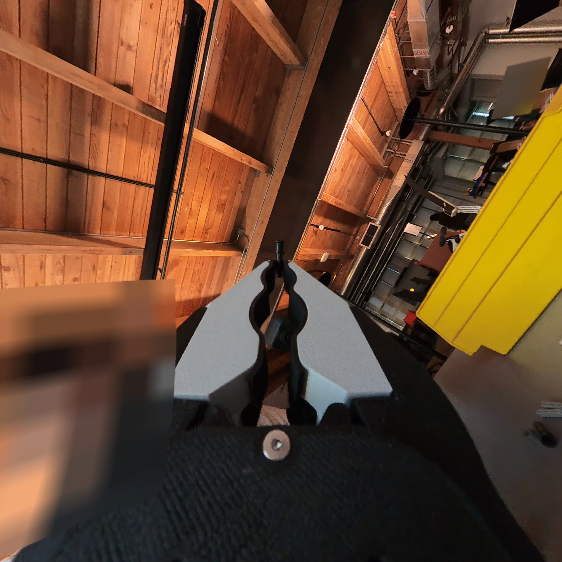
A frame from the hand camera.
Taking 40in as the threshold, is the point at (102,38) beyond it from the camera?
Yep.
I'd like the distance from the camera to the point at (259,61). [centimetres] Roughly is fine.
About 269cm.
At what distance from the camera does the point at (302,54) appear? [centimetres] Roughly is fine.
About 286cm.
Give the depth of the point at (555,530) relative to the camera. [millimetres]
About 118mm.
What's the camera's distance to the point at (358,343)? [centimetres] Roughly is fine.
About 8cm.
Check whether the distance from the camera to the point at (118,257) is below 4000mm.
Yep.
